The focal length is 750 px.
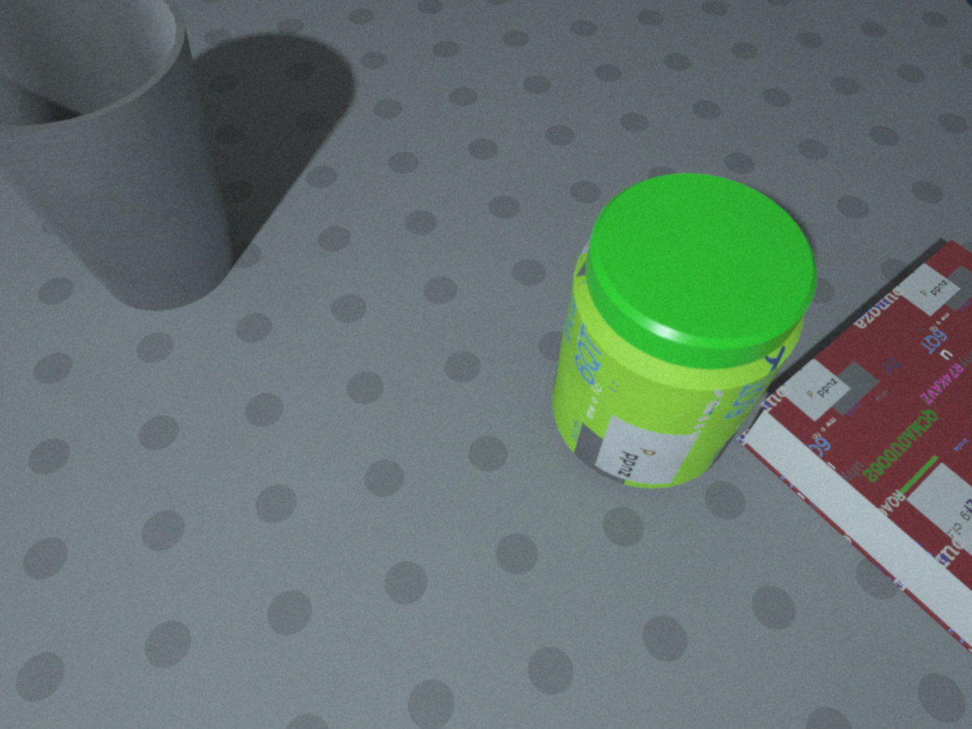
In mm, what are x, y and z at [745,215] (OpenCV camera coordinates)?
(79, -45, 228)

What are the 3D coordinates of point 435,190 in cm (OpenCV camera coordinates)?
(-2.5, -8.6, 37.0)

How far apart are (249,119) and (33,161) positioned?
168 mm

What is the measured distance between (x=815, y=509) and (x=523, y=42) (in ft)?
0.985

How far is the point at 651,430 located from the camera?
0.244 meters

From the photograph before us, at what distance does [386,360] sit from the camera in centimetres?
31.8

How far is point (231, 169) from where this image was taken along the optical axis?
1.230 ft

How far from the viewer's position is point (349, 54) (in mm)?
423

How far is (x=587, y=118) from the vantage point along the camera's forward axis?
398 mm

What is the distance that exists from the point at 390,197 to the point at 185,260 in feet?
0.343

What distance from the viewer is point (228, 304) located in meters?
0.332

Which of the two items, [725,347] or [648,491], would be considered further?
[648,491]

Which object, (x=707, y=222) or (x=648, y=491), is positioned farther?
(x=648, y=491)

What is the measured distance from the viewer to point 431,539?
0.278 m

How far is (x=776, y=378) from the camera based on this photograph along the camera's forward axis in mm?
316

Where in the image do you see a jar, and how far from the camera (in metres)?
[677,326], 0.206 metres

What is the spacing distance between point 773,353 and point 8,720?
0.270 metres

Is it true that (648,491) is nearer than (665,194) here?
No
